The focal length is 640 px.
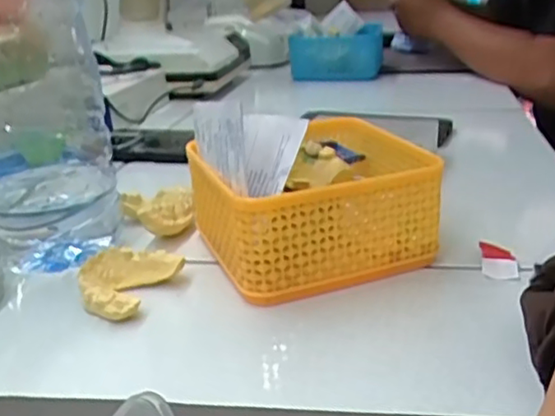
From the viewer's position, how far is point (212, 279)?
1.316ft

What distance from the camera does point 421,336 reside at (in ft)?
1.038

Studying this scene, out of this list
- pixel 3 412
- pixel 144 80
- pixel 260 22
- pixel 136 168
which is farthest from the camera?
pixel 260 22

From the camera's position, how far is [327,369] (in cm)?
29.8

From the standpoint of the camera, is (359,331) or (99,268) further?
(99,268)

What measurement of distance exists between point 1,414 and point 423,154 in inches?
10.36

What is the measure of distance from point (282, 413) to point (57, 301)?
19.4cm

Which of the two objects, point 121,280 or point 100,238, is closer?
point 121,280

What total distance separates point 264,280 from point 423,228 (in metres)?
0.101

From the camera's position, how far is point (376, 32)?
0.867 meters

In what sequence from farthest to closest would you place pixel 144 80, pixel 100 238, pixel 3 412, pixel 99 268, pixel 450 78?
pixel 450 78 > pixel 144 80 > pixel 100 238 > pixel 99 268 > pixel 3 412

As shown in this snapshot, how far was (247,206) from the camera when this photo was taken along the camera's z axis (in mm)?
328

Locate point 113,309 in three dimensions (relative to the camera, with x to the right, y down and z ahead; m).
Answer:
(-0.088, 0.054, 0.346)

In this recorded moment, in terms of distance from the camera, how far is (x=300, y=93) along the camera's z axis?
3.050 ft

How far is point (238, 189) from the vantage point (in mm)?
348

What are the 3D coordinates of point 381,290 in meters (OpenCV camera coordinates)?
(0.060, 0.048, 0.364)

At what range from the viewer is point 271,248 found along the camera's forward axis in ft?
1.117

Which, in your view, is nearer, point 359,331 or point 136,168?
point 359,331

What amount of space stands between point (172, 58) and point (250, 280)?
0.521m

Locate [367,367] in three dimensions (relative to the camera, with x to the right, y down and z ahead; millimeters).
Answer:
(42, 75, 299)

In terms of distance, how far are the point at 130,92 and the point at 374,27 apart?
0.328 metres

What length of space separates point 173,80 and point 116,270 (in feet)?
1.573

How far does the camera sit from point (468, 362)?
0.296 meters
